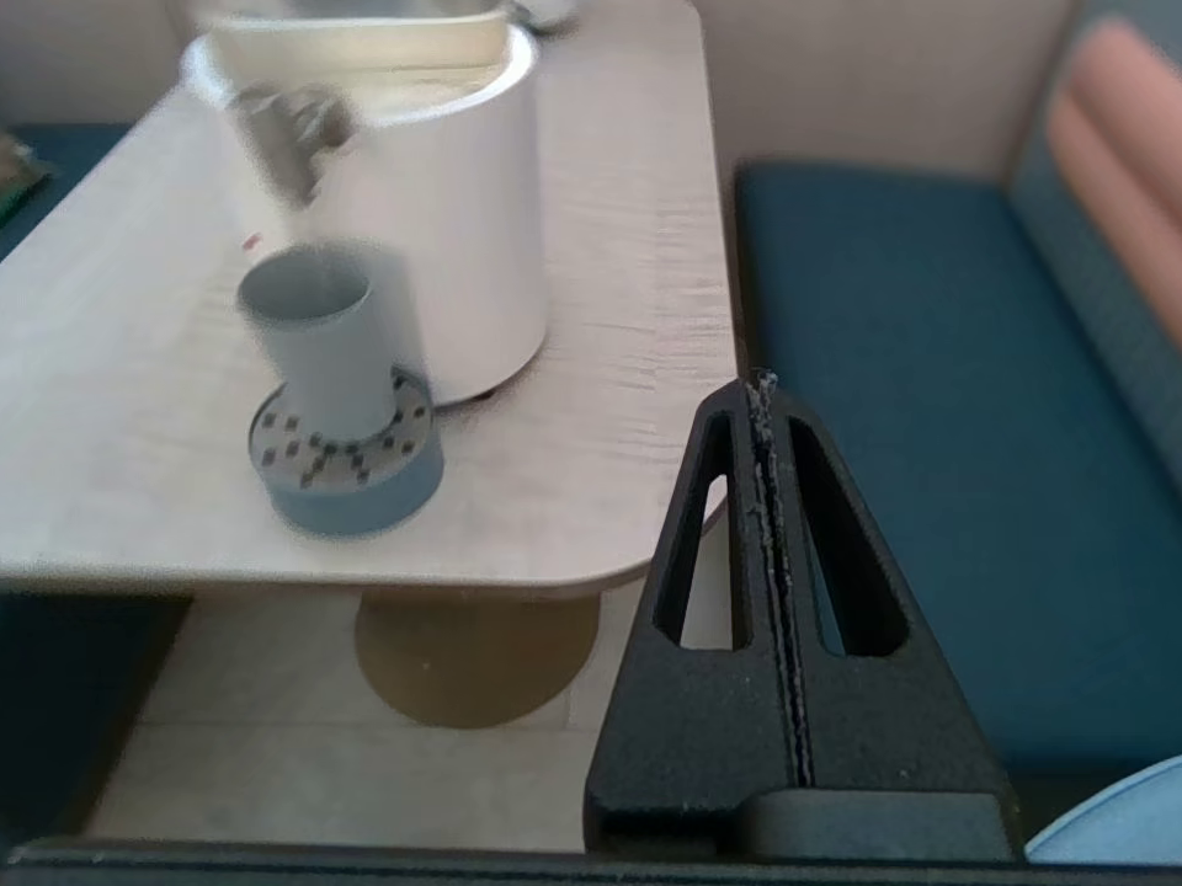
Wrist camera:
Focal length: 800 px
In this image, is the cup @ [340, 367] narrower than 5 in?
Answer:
Yes.
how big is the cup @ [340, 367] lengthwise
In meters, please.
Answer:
0.126 m.
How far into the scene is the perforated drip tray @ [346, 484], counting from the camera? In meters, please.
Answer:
0.505 m.
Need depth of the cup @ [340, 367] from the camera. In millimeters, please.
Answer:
475 mm.
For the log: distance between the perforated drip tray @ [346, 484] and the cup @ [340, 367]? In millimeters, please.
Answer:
78 mm.
